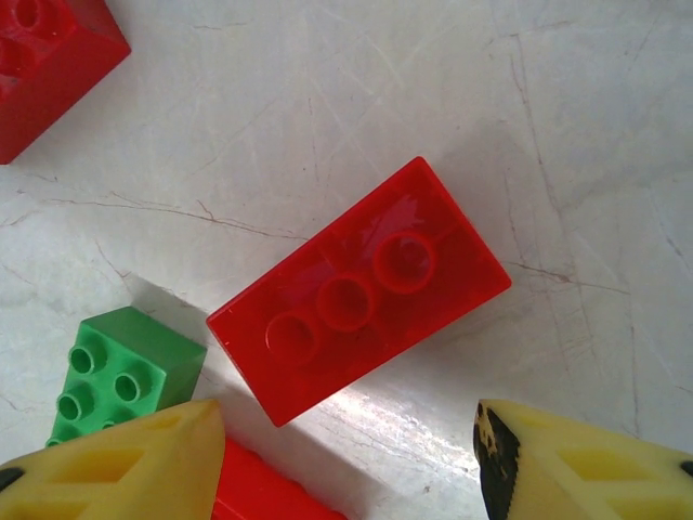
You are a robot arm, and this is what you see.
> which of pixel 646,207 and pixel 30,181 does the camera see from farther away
Pixel 30,181.
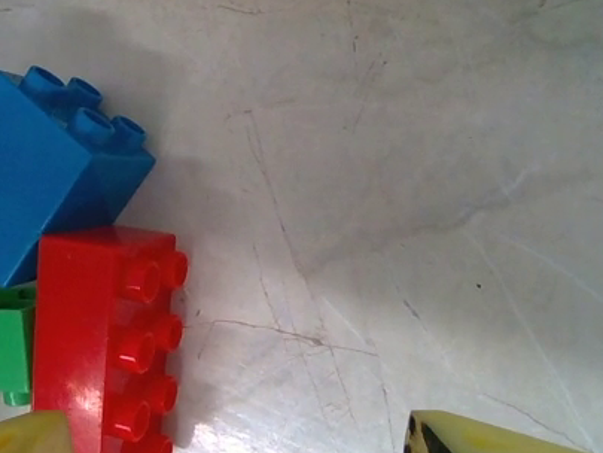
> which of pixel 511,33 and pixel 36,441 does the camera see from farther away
Pixel 511,33.
